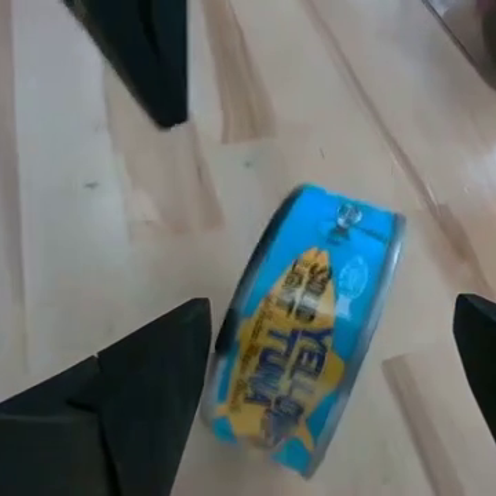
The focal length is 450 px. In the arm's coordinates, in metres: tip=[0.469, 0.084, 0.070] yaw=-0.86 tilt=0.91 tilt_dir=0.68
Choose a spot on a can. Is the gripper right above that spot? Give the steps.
Can: at (303, 331)
Where the gripper would land: (344, 320)
Error right in the image: about -0.010 m
Error up in the image: about -0.005 m
Image right, in the arm's axes = (cos(yaw), sin(yaw)) = (cos(-0.86), sin(-0.86)) = (0.652, -0.758)
Image up, in the arm's axes = (-sin(yaw), cos(yaw)) = (0.758, 0.652)
Move = error right * image right + error up * image up = -0.010 * (0.652, -0.758) + (-0.005) * (0.758, 0.652) = (-0.010, 0.004) m
New position = tip + move = (0.469, 0.084) + (-0.010, 0.004) = (0.459, 0.088) m
Length of the move = sqrt((-0.010)^2 + 0.004^2) = 0.011 m
Lined up (within 0.02 m)? 0.011 < 0.02, so yes
